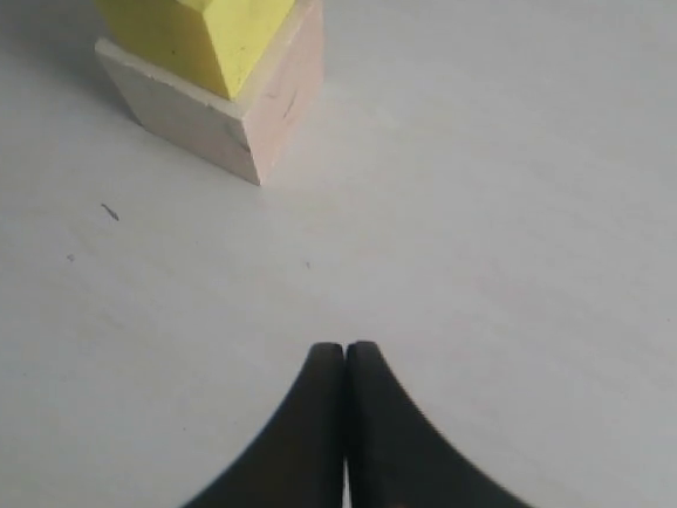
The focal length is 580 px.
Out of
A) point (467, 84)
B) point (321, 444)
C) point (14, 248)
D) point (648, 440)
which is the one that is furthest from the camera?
point (467, 84)

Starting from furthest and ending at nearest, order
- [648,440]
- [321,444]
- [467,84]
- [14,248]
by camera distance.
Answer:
[467,84] → [14,248] → [648,440] → [321,444]

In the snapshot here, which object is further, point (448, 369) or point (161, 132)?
point (161, 132)

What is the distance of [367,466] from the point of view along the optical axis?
3.21 inches

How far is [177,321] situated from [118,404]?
0.163 feet

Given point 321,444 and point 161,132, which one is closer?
point 321,444

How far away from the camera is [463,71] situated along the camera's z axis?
0.36 metres

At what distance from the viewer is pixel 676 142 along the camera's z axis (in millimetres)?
346

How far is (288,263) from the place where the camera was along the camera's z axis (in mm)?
322

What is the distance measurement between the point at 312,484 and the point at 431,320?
0.25 metres

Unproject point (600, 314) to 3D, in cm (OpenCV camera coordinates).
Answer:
(14.2, 3.2, 31.7)

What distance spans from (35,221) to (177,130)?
0.10 meters

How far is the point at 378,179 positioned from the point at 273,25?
0.362 ft

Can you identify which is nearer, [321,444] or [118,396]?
[321,444]

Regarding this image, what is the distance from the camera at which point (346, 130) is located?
0.34 metres

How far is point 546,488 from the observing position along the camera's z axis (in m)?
0.29

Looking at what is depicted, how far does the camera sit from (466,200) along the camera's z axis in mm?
334

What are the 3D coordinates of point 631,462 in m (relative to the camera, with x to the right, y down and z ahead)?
(0.147, 0.104, 0.297)

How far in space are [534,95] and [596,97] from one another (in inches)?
1.49

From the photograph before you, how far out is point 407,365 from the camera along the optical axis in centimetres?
30.8

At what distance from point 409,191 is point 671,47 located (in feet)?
0.64

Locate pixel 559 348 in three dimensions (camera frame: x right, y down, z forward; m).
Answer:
(0.117, 0.050, 0.312)

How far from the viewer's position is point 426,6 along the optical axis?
14.50 inches
